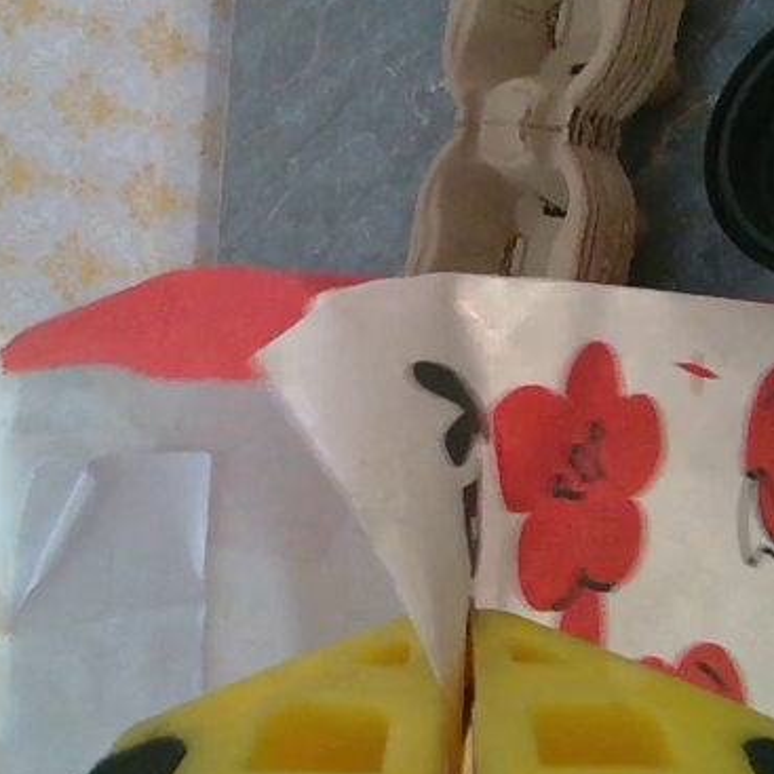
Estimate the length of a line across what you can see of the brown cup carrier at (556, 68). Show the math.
True size ≈ 10.3 cm
Opposite edges: (446, 50), (675, 88)
Apparent size = √((675 - 446)² + (88 - 50)²) = 232 px
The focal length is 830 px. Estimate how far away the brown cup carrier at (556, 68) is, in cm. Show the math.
Depth = focal length · true size / apparent size = 830 · 10.3 / 232 = 36.8 cm
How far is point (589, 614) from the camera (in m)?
0.12
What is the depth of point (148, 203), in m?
0.75
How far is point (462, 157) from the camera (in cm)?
36.9
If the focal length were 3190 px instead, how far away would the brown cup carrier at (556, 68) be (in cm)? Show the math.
Depth = focal length · true size / apparent size = 3190 · 10.3 / 232 = 141.6 cm
